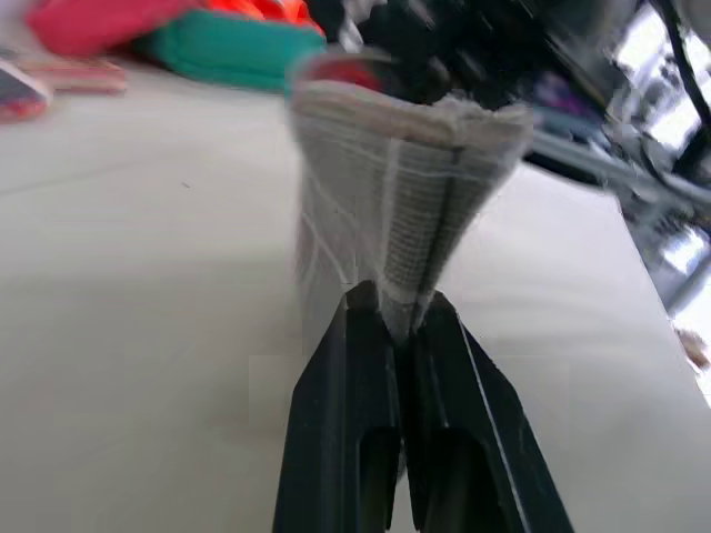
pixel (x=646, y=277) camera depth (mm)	414
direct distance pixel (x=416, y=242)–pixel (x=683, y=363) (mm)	320
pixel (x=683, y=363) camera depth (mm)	291
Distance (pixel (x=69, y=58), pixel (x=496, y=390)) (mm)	565
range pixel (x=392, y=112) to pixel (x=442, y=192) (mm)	14
